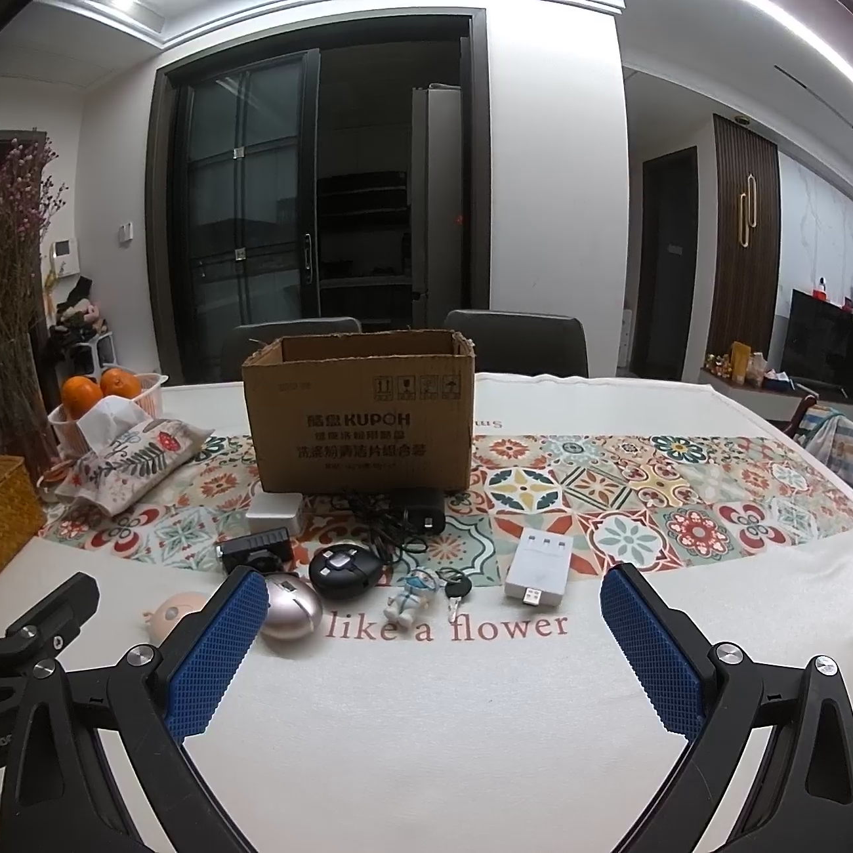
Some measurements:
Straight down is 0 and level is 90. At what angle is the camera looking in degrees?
66

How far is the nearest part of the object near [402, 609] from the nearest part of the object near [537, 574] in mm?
53

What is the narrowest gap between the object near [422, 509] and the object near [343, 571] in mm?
53

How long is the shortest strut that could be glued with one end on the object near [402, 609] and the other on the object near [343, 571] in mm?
19

